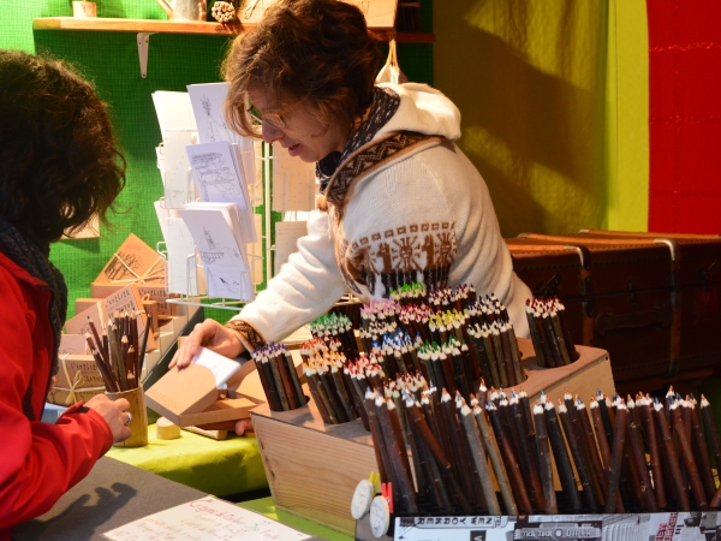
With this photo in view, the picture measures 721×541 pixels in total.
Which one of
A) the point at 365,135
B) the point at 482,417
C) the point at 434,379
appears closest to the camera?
the point at 482,417

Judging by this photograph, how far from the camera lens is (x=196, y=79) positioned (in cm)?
350

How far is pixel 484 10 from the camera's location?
403 centimetres

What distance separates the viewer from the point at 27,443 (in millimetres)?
1176

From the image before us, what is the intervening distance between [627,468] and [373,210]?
923 mm

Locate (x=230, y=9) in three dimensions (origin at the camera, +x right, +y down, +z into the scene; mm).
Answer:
(-456, -915, 3197)

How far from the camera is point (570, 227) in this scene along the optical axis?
14.0ft

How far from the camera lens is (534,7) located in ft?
13.6

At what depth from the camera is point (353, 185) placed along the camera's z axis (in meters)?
2.01

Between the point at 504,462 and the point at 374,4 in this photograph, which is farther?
the point at 374,4

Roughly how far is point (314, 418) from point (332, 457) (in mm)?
90

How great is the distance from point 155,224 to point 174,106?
2.58ft

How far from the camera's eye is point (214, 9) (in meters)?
3.18

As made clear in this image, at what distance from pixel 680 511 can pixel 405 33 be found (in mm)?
2742

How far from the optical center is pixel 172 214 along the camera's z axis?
279 cm

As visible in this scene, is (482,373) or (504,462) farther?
(482,373)

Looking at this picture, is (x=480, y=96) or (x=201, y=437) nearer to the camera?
(x=201, y=437)

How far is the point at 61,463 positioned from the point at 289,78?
3.27ft

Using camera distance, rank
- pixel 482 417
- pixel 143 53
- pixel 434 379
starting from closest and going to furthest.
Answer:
pixel 482 417, pixel 434 379, pixel 143 53

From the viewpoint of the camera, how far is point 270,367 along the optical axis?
5.02ft

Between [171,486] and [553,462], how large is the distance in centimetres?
68

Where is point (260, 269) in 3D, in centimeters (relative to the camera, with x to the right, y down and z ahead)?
(-30, 0, 272)

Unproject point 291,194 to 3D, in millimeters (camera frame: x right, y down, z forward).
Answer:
(-210, -232, 2782)
